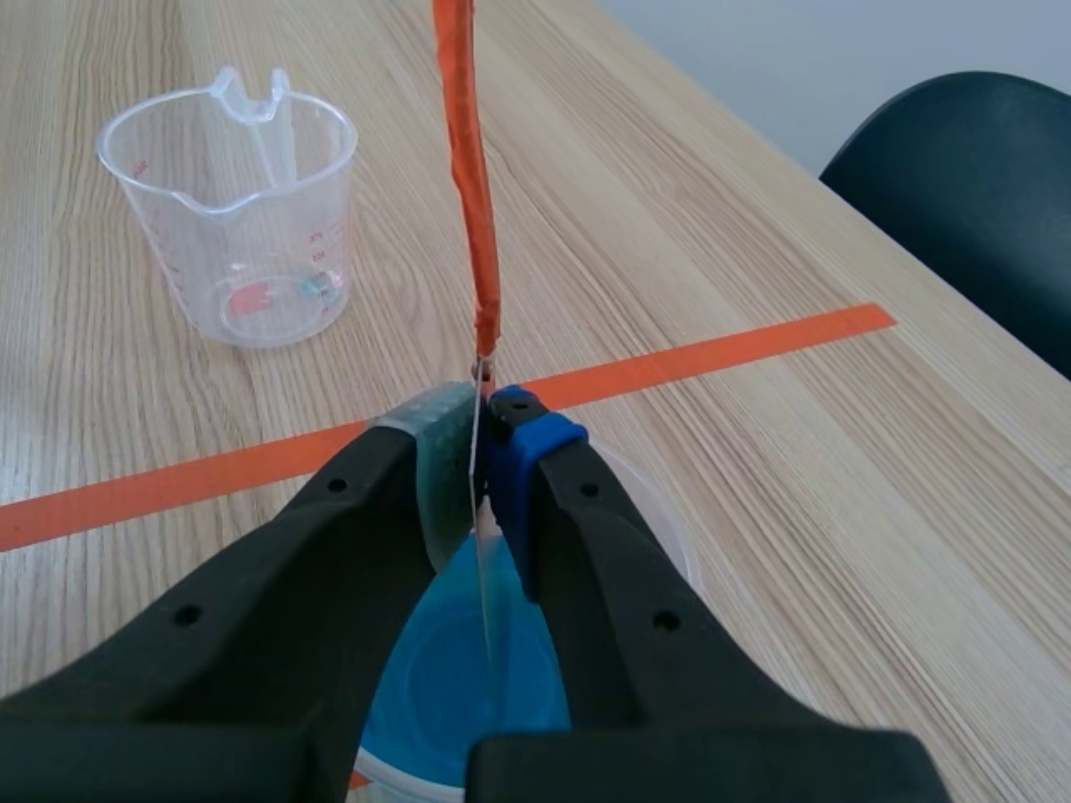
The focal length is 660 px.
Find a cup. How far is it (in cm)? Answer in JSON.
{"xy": [240, 209], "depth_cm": 22.8}
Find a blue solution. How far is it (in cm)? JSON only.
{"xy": [440, 678], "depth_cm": 20.6}
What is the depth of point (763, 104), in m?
0.900
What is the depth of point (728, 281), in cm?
37.3
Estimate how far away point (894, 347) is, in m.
0.351
